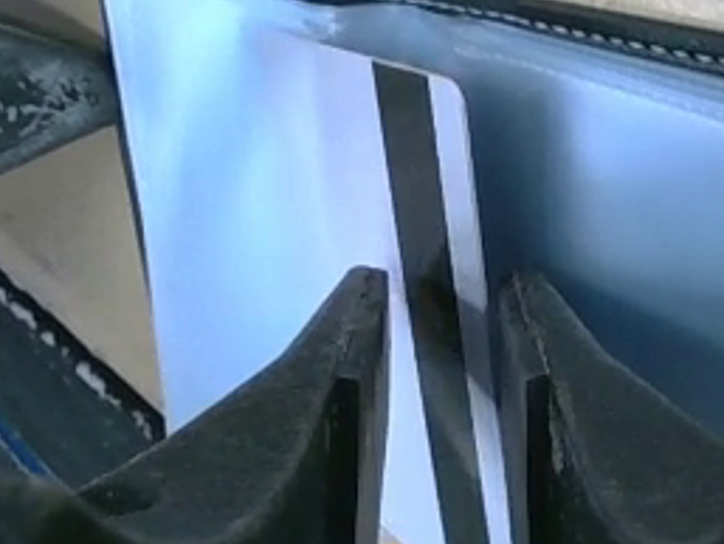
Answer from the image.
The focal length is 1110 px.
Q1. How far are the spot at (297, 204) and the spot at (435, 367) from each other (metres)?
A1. 0.036

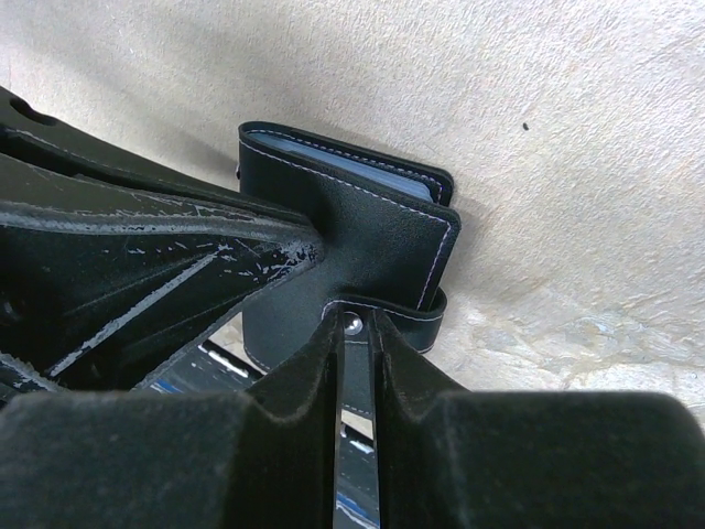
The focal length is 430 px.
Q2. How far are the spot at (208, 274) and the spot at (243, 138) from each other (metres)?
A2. 0.049

